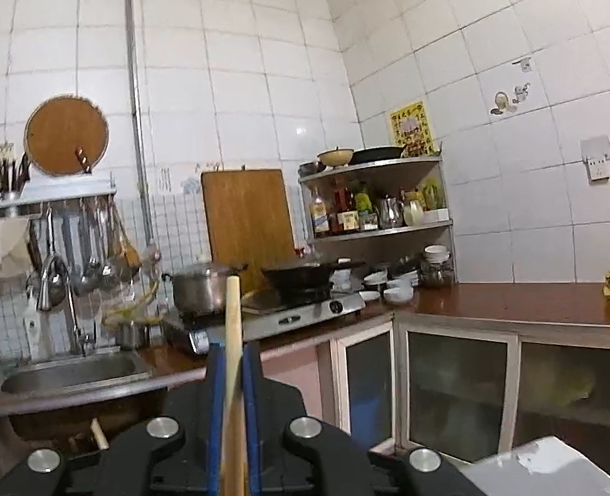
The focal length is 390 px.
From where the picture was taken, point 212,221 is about 1.7 m away.
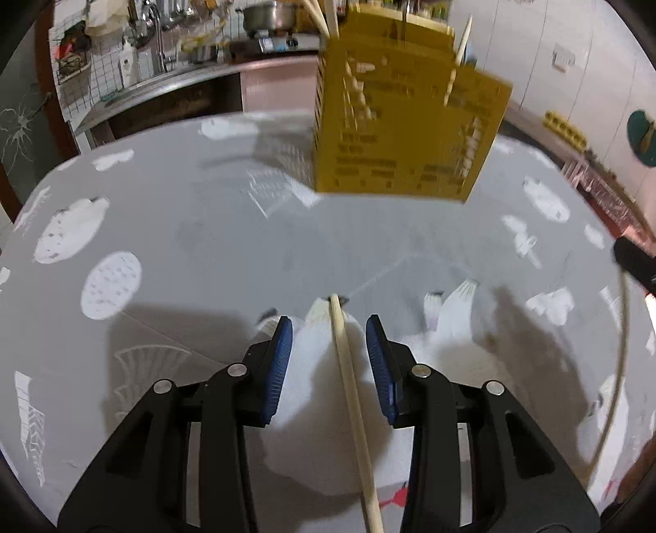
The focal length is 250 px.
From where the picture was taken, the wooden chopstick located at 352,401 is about 0.1 m away.
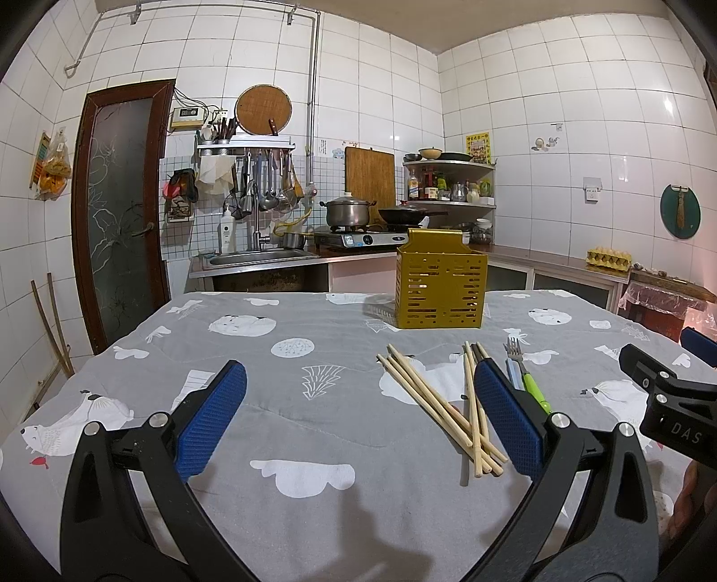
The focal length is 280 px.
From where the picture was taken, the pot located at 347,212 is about 1.5 m away.
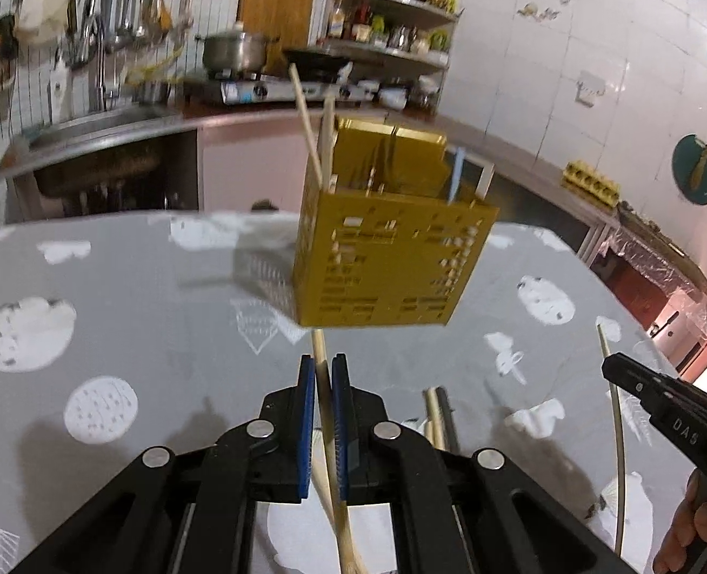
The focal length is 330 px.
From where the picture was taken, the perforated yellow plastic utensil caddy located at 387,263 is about 0.3 m away.
